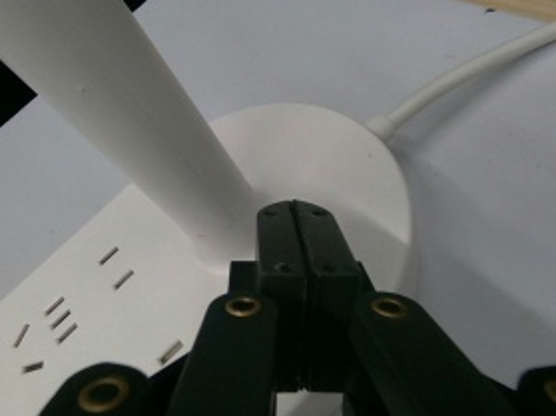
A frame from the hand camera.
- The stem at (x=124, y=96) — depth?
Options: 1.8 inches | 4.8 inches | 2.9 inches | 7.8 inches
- 2.9 inches
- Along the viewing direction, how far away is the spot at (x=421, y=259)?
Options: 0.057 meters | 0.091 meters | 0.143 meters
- 0.143 meters
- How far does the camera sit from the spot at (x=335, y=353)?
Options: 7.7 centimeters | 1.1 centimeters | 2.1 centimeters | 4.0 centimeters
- 7.7 centimeters
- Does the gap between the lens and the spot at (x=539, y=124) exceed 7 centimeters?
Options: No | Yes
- Yes
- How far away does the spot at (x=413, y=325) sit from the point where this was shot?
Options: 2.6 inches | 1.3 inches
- 2.6 inches
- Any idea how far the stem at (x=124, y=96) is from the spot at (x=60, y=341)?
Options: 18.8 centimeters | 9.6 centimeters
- 9.6 centimeters
